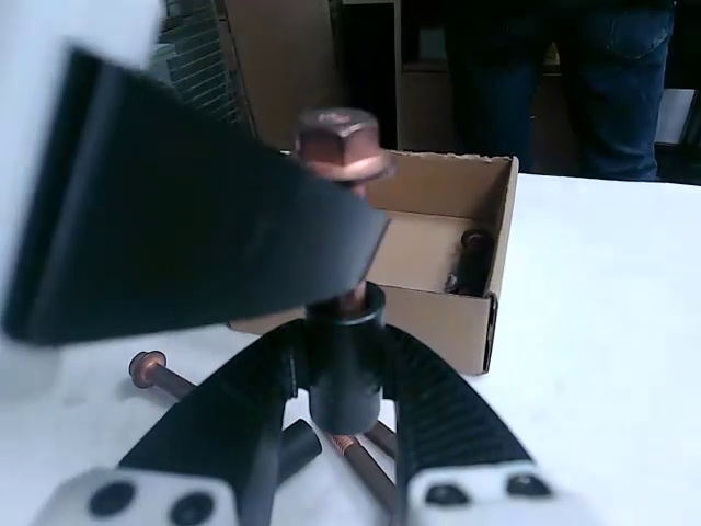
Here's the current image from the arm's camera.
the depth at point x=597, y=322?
28 centimeters
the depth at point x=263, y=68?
114 centimeters
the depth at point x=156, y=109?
5 centimeters
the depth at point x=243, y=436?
9 centimeters
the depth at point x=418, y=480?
8 centimeters
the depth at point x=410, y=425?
9 centimeters
